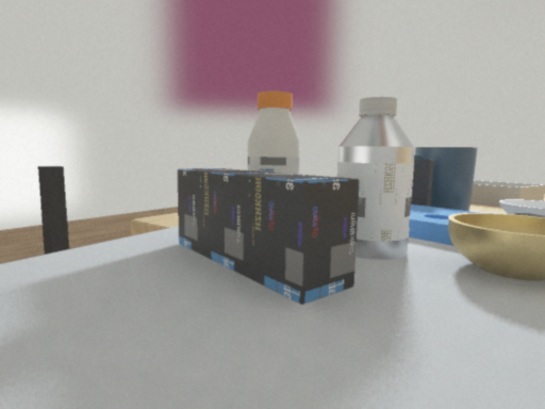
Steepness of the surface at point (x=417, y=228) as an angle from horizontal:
90 deg
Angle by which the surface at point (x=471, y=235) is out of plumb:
5 deg
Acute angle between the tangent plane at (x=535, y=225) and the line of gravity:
5 deg
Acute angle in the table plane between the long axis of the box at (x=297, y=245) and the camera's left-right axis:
52 deg
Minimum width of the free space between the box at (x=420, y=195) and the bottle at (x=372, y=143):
169 mm
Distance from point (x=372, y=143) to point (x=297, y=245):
122 mm
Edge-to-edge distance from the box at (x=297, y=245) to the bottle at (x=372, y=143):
53 mm
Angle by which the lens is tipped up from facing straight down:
82 deg
